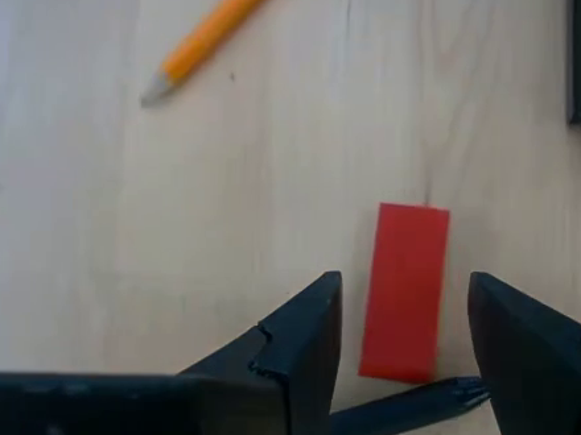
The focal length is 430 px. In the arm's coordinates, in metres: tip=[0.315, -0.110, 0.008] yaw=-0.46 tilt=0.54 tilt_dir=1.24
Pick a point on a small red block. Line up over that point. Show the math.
Small red block: pixel (402, 290)
Where the gripper would land: (395, 293)
Error right in the picture: about 0.003 m
Error up in the picture: about 0.001 m
Picture right, in the arm's axes = (cos(yaw), sin(yaw)) = (cos(-0.46), sin(-0.46)) = (0.896, -0.444)
Picture up, in the arm's axes = (-sin(yaw), cos(yaw)) = (0.444, 0.896)
Move = error right * picture right + error up * picture up = 0.003 * (0.896, -0.444) + 0.001 * (0.444, 0.896) = (0.003, 0.000) m
Target = tip + move = (0.315, -0.110) + (0.003, 0.000) = (0.318, -0.110) m
Distance to move = sqrt(0.003^2 + 0.000^2) = 0.003 m
Already lined up (within 0.02 m)? 0.003 < 0.02, so yes
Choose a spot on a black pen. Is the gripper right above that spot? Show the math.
Black pen: pixel (407, 409)
Where the gripper would land: (395, 293)
Error right in the picture: about 0.003 m
Error up in the picture: about -0.032 m
Picture right, in the arm's axes = (cos(yaw), sin(yaw)) = (cos(-0.46), sin(-0.46)) = (0.896, -0.444)
Picture up, in the arm's axes = (-sin(yaw), cos(yaw)) = (0.444, 0.896)
Move = error right * picture right + error up * picture up = 0.003 * (0.896, -0.444) + (-0.032) * (0.444, 0.896) = (-0.012, -0.030) m
Target = tip + move = (0.315, -0.110) + (-0.012, -0.030) = (0.303, -0.140) m
Distance to move = sqrt((-0.012)^2 + (-0.030)^2) = 0.032 m
Lined up (within 0.02 m)? 0.032 >= 0.02, so no
